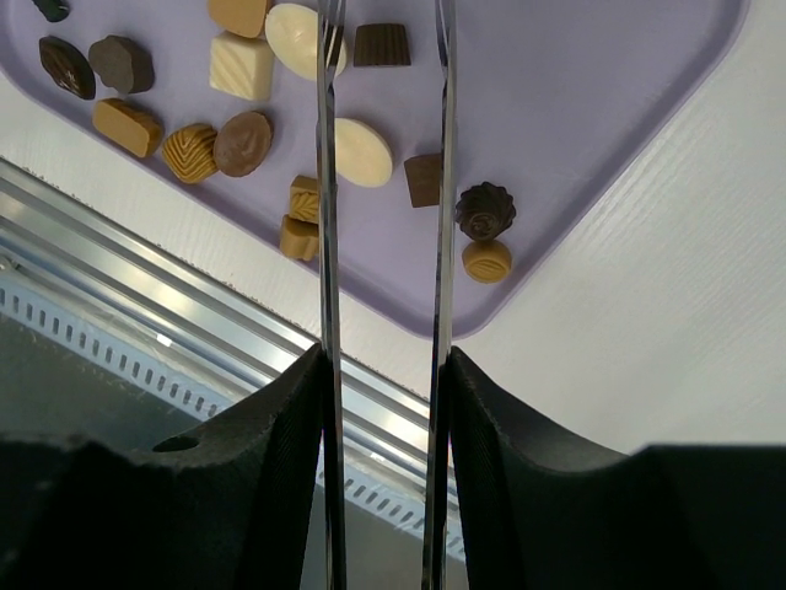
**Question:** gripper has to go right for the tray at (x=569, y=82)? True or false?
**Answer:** true

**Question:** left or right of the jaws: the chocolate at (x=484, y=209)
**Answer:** My answer: right.

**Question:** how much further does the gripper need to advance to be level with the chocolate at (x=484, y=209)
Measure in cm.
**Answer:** About 9.8 centimeters along the axis.

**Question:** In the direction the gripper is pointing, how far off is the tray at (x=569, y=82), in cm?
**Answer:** The tray at (x=569, y=82) is 12.3 centimeters ahead.

